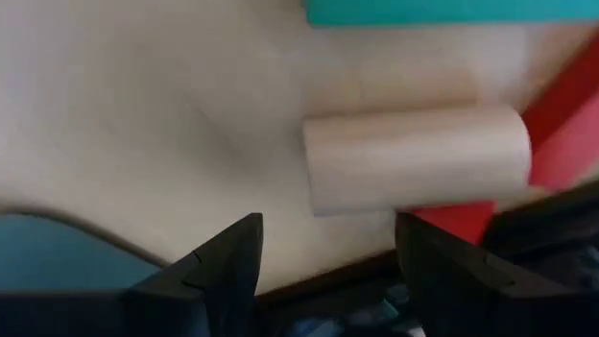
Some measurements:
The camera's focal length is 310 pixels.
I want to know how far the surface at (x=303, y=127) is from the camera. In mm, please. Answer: around 96 millimetres
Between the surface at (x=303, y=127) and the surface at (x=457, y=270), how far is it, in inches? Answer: around 2.2 inches
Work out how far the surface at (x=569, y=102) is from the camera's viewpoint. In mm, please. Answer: around 92 millimetres
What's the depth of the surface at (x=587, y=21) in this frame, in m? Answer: around 0.085 metres
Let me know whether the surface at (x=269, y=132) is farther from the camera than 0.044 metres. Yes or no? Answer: yes
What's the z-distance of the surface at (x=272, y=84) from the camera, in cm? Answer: around 9.6 centimetres
